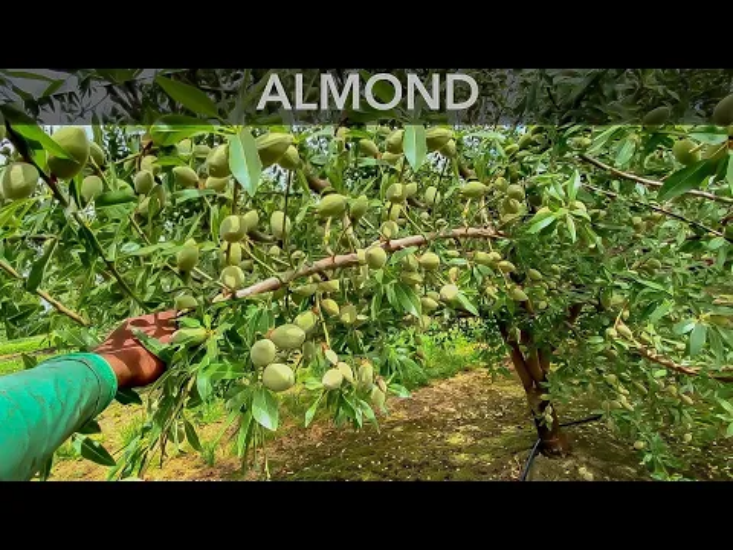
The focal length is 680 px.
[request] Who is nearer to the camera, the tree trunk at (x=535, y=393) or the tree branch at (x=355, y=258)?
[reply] the tree branch
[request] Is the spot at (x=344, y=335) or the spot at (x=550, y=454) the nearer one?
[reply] the spot at (x=344, y=335)
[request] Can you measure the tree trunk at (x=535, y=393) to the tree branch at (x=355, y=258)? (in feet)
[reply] 6.2ft
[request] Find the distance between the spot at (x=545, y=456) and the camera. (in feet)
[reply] 9.9ft
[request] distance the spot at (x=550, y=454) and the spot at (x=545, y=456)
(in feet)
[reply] 0.1ft
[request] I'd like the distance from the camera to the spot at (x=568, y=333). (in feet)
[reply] 7.9ft
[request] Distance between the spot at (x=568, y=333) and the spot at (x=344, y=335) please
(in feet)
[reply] 3.7ft
